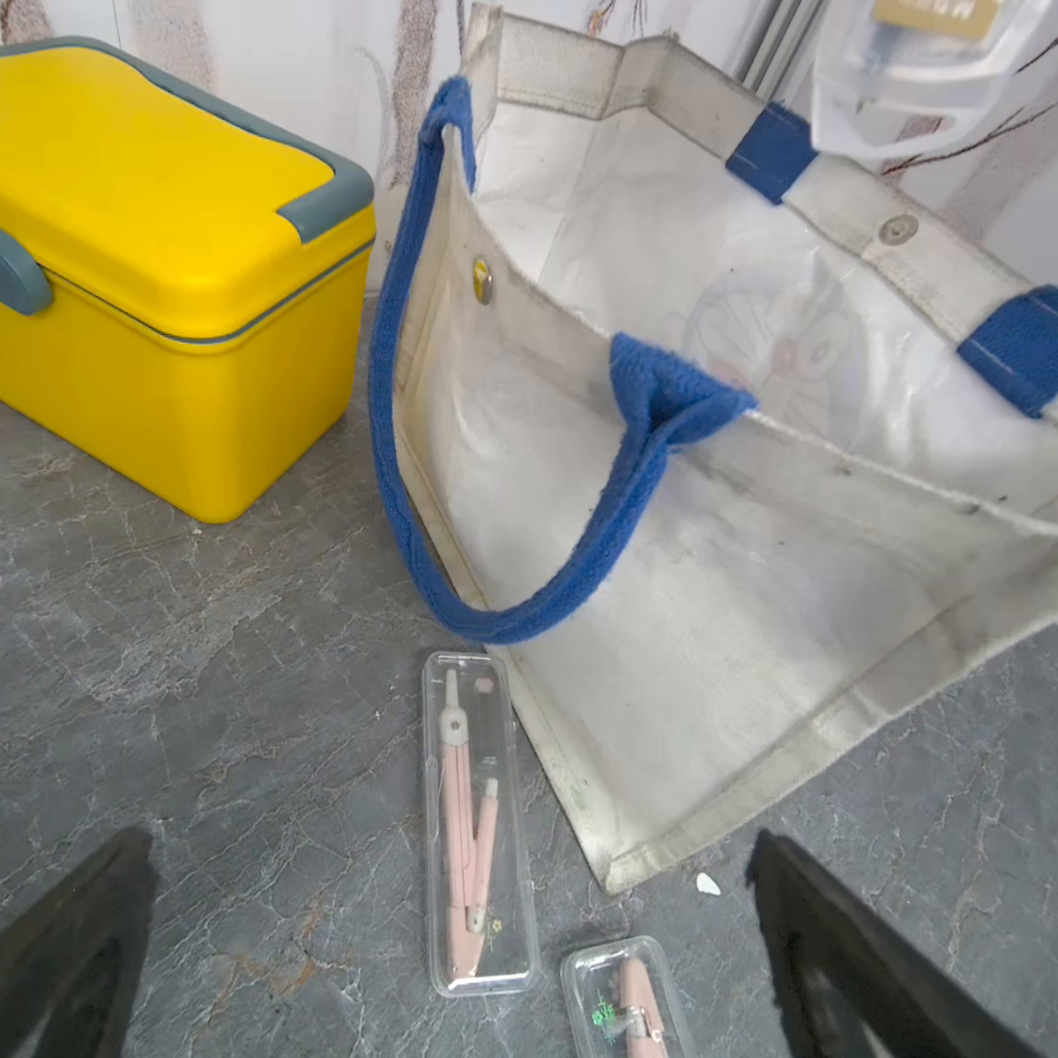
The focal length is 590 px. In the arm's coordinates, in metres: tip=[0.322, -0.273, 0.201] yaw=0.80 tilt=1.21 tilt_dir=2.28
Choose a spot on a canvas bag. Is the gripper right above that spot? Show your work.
Canvas bag: pixel (764, 457)
Going straight down, the gripper lands at: (335, 992)
Gap right in the picture ≈ 0.068 m
Gap up in the picture ≈ 0.077 m
Picture right, in the arm's axes = (cos(yaw), sin(yaw)) = (cos(0.80), sin(0.80)) = (0.697, 0.717)
Picture up, in the arm's axes = (-sin(yaw), cos(yaw)) = (-0.717, 0.697)
Move = gap right × picture right + gap up × picture up = 0.068 × (0.697, 0.717) + 0.077 × (-0.717, 0.697) = (-0.008, 0.102) m
New position = tip + move = (0.322, -0.273) + (-0.008, 0.102) = (0.314, -0.171) m
Length of the move = √((-0.008)² + 0.102²) = 0.102 m
Lined up (within 0.02 m)? 0.102 ≥ 0.02, so no
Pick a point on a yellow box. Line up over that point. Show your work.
Yellow box: pixel (135, 244)
Going straight down, the gripper lands at: (335, 992)
Gap right in the picture ≈ -0.121 m
Gap up in the picture ≈ 0.207 m
Picture right, in the arm's axes = (cos(yaw), sin(yaw)) = (cos(0.80), sin(0.80)) = (0.697, 0.717)
Picture up, in the arm's axes = (-sin(yaw), cos(yaw)) = (-0.717, 0.697)
Move = gap right × picture right + gap up × picture up = -0.121 × (0.697, 0.717) + 0.207 × (-0.717, 0.697) = (-0.233, 0.058) m
New position = tip + move = (0.322, -0.273) + (-0.233, 0.058) = (0.089, -0.215) m
Length of the move = √((-0.233)² + 0.058²) = 0.240 m
Lined up before the move (within 0.02 m)? 0.240 ≥ 0.02, so no
